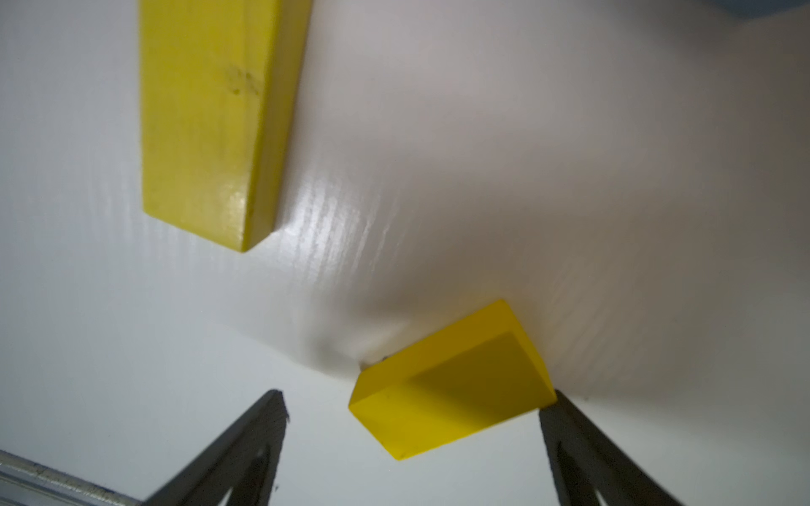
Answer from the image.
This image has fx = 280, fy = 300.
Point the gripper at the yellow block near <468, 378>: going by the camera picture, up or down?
Up
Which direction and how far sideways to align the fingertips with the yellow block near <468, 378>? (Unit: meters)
0.018 meters to the right
